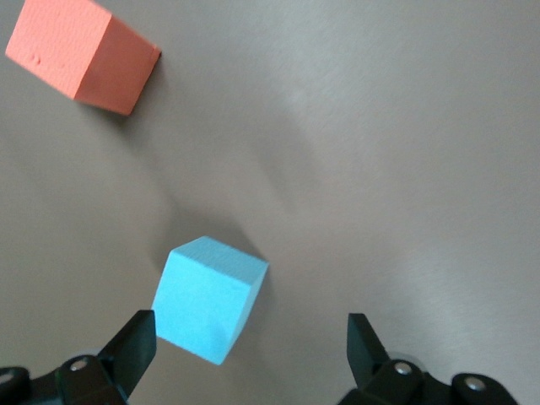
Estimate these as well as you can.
<question>For alignment with the block at pixel (x=72, y=42), would you move the gripper left or right? Tell me briefly.</question>
<answer>Should be left.</answer>
<question>How far back from the lens is the block at pixel (x=72, y=42)? Tell me briefly.</question>
<answer>I'd estimate 0.207 m.</answer>
<question>Point the gripper at the block at pixel (x=72, y=42): going by the camera picture, up or down? Tell me briefly.</question>
<answer>Looks like up.</answer>
